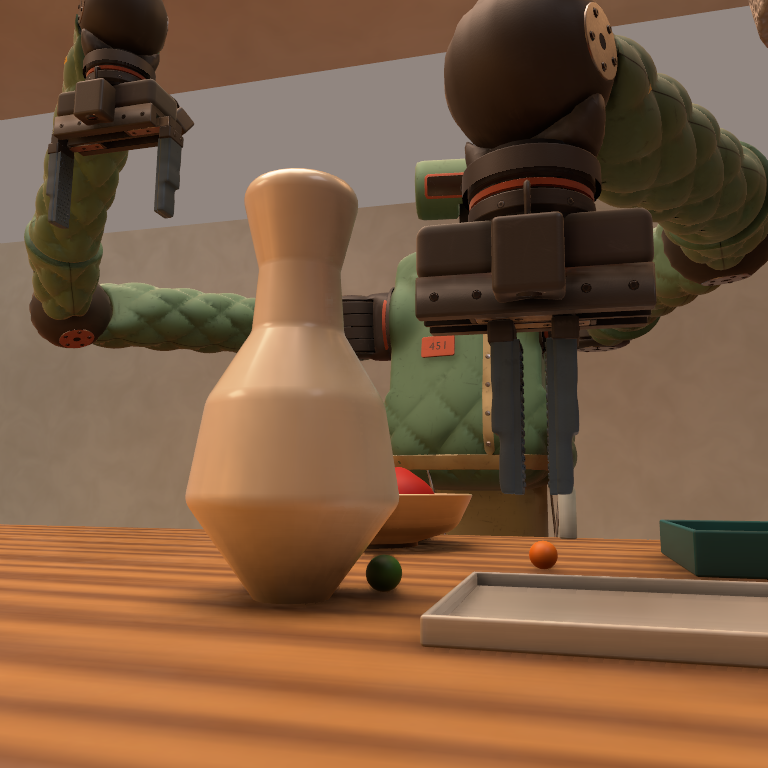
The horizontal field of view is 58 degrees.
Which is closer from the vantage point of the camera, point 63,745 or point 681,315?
point 63,745

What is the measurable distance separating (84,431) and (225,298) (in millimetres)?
6960

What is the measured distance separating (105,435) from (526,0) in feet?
25.425

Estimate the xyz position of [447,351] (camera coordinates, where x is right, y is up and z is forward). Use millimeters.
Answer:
(117, 60, 1285)

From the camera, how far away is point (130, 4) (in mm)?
687

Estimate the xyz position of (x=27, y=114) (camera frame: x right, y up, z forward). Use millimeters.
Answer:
(-2365, 1788, 4619)

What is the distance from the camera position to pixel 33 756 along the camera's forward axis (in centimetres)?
14.3

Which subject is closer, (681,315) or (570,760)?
(570,760)

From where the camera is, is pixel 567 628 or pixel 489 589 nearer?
pixel 567 628

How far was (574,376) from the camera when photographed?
0.329 meters

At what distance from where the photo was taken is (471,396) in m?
1.252

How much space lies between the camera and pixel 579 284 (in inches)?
12.67

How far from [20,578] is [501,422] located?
306 millimetres

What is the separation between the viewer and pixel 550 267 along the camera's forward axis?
0.304 metres

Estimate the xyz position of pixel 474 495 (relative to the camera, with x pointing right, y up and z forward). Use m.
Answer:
(0.190, -0.234, 1.460)

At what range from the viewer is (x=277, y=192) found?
1.165 feet

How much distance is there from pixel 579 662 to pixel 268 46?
13.863 ft

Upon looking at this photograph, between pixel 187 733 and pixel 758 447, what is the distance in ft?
21.296

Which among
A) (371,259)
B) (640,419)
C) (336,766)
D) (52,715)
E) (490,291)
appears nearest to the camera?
(336,766)

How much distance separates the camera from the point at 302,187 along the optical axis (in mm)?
354

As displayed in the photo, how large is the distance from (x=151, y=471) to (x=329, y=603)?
7.325m

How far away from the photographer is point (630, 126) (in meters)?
0.387

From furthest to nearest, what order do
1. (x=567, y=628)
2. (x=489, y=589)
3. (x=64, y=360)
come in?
(x=64, y=360)
(x=489, y=589)
(x=567, y=628)
